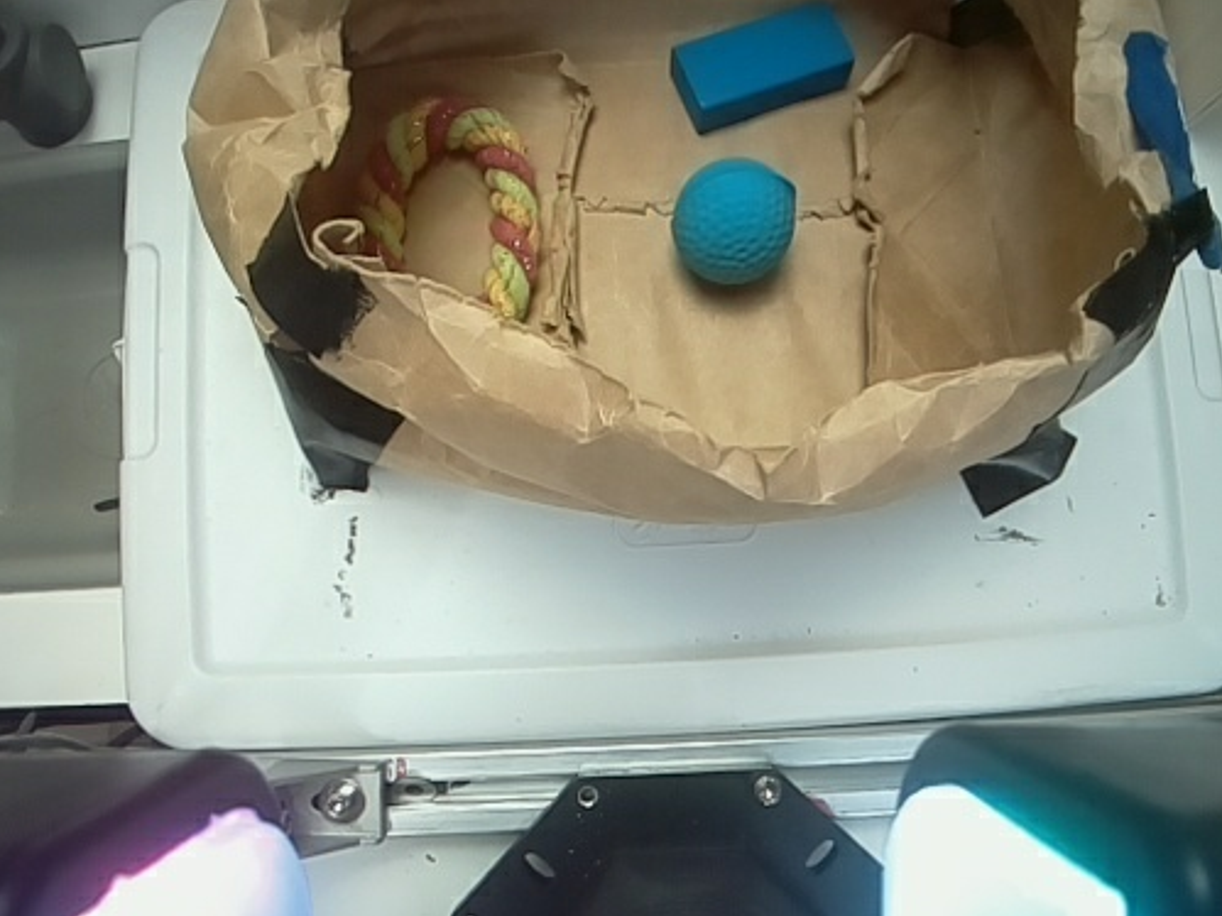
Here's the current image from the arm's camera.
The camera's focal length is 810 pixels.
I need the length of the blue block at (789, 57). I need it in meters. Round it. ~0.06 m.
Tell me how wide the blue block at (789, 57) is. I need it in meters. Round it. ~0.03 m.
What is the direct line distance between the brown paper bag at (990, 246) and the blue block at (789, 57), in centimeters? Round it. ~10 cm.
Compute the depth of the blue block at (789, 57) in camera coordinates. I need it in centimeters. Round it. ~29 cm.
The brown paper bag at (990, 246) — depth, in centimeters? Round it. ~29 cm.
